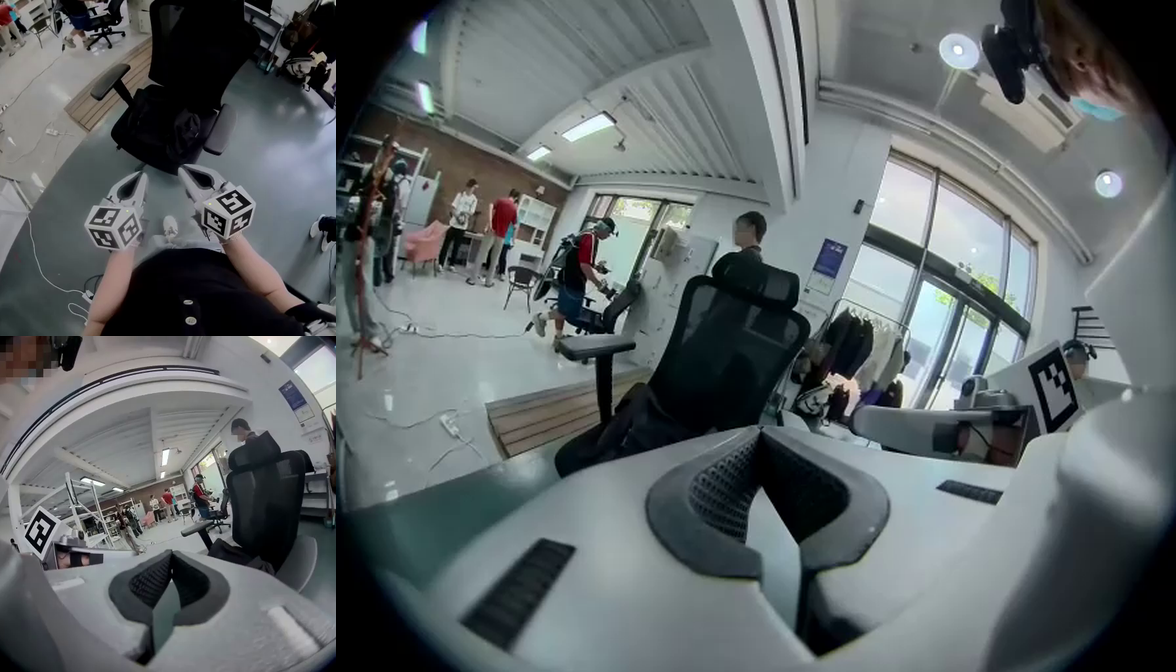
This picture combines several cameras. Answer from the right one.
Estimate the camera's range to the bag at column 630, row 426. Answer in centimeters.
I'd estimate 43.8 cm.

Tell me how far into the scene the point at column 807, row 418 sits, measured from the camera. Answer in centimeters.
232.4 cm from the camera.

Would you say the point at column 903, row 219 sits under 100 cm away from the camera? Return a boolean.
false

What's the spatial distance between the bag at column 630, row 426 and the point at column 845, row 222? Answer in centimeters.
Looks like 287.3 cm.

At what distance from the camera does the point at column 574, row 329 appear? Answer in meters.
It's about 2.050 m away.

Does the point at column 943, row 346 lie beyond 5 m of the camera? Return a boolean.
false

